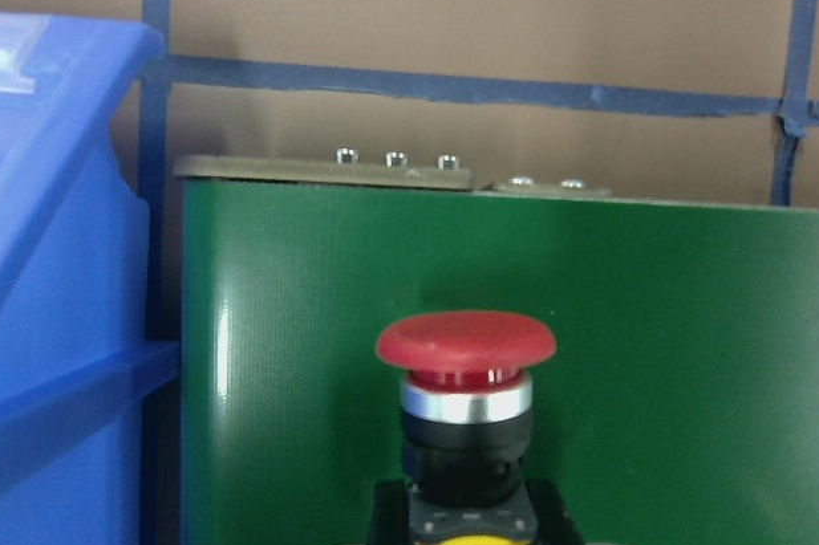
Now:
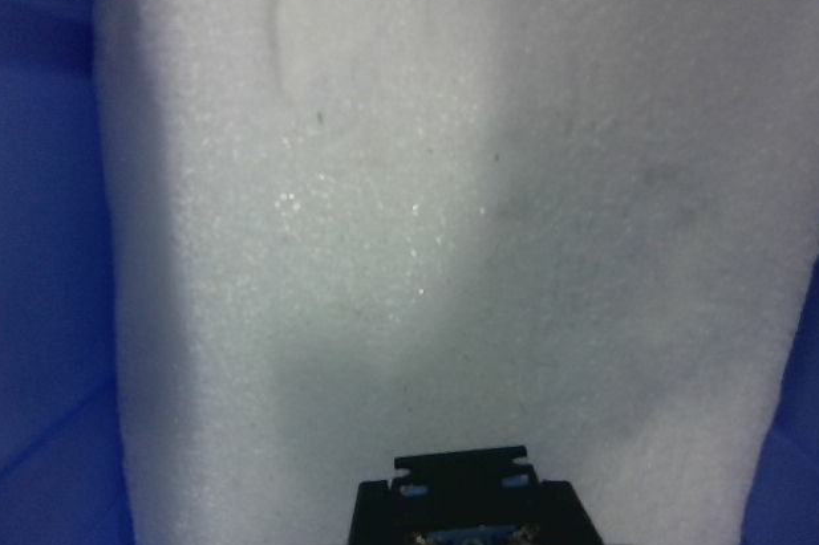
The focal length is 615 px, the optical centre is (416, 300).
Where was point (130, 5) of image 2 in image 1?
out of view
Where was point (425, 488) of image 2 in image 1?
moved
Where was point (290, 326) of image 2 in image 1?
out of view
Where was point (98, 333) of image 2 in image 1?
out of view
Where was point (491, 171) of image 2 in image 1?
out of view
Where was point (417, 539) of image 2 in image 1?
moved
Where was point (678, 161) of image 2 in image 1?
out of view
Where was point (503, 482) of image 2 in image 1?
moved
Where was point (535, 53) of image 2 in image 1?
out of view
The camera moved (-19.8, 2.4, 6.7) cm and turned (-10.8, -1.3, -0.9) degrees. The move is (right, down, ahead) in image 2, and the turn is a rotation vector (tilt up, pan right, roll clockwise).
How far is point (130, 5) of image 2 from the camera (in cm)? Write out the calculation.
Same point in image 1: out of view, so can't triangulate
Estimated depth ≈ 13.1 cm
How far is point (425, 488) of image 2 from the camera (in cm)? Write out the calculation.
Same point in image 1: it moved, so can't triangulate
Estimated depth ≈ 14.0 cm
